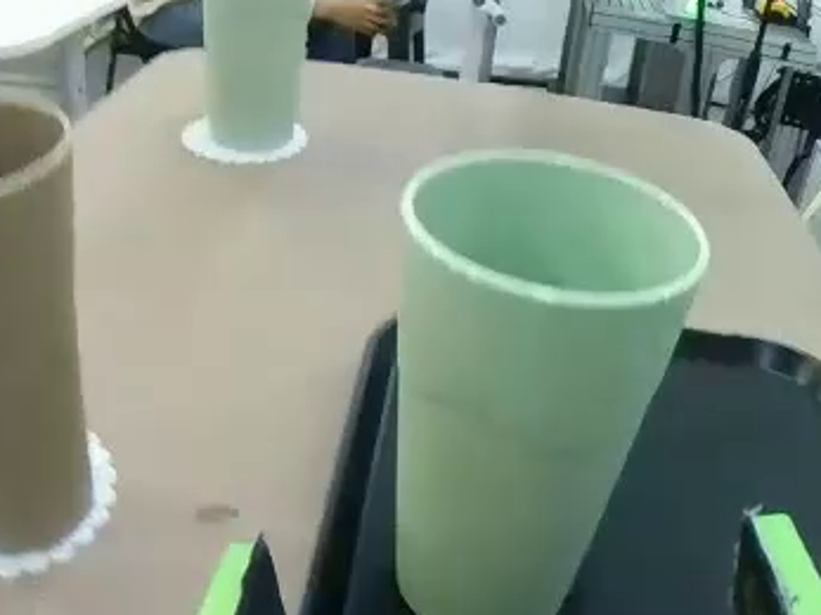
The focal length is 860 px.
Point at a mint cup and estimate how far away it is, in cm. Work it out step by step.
Location: (502, 514)
Edge pixels: (398, 393), (649, 402)
Size in pixels = √((649 − 398)² + (402 − 393)²) = 251 px
Physical size ≈ 7.2 cm
Depth = focal length × physical size / size in pixels = 860 × 7.2 / 251 = 24.7 cm
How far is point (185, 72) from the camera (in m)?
0.735
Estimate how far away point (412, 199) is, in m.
0.236
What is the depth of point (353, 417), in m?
0.368
